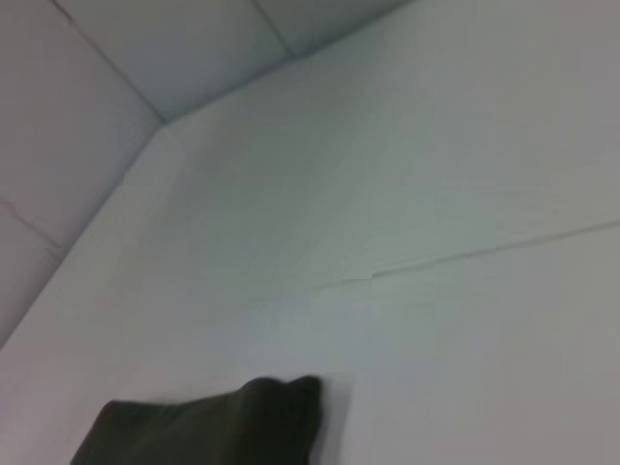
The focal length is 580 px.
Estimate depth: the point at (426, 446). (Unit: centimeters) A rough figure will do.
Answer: 35 cm
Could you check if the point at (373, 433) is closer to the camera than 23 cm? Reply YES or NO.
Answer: NO
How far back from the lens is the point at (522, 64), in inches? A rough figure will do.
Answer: 24 in
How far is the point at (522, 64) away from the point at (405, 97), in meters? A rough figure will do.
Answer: 0.14 m
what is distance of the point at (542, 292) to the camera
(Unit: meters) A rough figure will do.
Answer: 0.38 m
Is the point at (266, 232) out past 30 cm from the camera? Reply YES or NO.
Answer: YES
